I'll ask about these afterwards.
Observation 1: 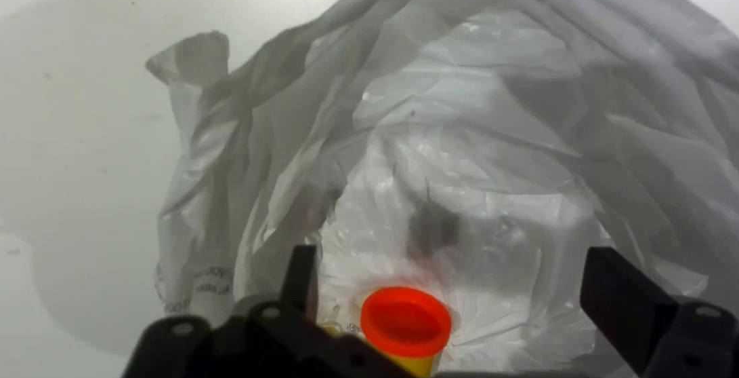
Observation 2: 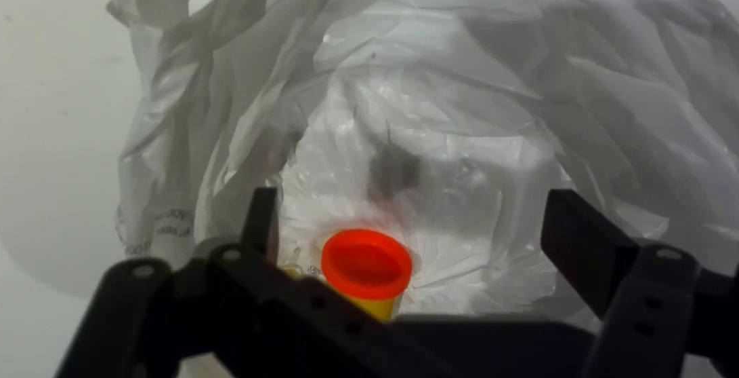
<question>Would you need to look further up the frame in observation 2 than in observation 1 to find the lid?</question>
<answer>Yes.</answer>
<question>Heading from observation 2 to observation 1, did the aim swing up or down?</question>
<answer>Up.</answer>
